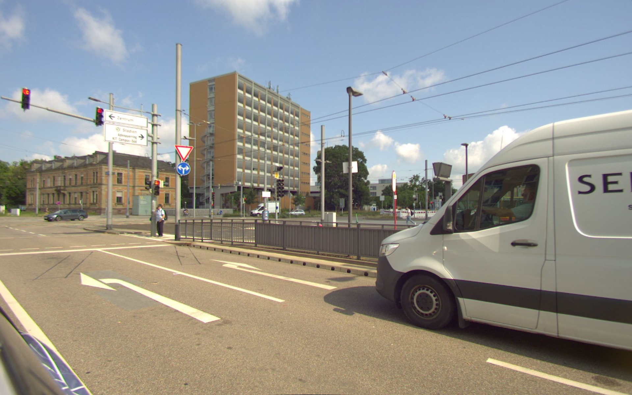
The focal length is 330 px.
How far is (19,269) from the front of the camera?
25.7 ft

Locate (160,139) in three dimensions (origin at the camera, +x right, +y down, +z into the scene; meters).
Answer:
(-7.34, -2.69, 16.03)

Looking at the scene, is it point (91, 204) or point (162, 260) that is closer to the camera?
point (162, 260)

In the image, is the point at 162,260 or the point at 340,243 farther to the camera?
the point at 162,260

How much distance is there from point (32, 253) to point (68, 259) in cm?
232

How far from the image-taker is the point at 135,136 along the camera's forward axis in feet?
49.8

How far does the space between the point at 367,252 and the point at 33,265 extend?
8.56 meters

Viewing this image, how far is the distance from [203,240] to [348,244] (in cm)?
1013

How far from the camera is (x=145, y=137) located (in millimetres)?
15532

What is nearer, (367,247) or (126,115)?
(367,247)

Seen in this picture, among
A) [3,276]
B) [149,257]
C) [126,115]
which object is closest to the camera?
[3,276]

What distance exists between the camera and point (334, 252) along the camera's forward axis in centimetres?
917

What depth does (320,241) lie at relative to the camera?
31.3 feet

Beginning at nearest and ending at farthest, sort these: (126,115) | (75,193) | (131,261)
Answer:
1. (131,261)
2. (126,115)
3. (75,193)

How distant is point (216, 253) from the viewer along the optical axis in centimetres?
1173

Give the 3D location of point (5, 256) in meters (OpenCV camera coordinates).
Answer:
(-9.19, 1.77, 9.86)

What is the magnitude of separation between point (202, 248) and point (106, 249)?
11.2 feet

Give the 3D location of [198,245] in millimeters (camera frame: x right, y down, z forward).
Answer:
(-4720, 2003, 13763)

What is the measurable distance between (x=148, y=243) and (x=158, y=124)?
5567 millimetres

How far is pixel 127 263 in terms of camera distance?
9.05 m

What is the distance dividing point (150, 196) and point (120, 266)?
219 ft

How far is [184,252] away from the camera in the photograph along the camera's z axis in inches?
455

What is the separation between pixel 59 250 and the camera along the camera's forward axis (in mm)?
11744
